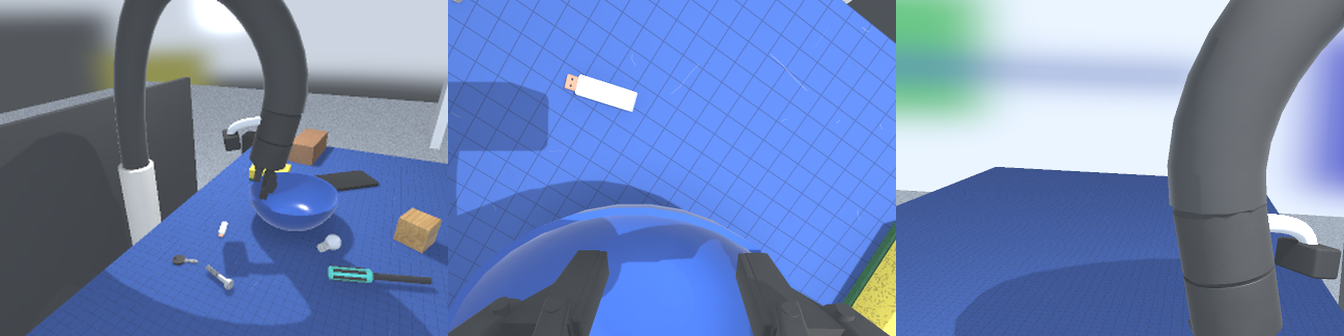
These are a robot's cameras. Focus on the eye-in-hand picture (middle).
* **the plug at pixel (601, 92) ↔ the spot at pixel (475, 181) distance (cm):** 10
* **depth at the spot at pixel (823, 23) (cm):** 14
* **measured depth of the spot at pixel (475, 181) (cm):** 15
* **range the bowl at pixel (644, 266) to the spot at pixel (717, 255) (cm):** 5
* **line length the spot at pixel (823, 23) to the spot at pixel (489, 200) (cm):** 23
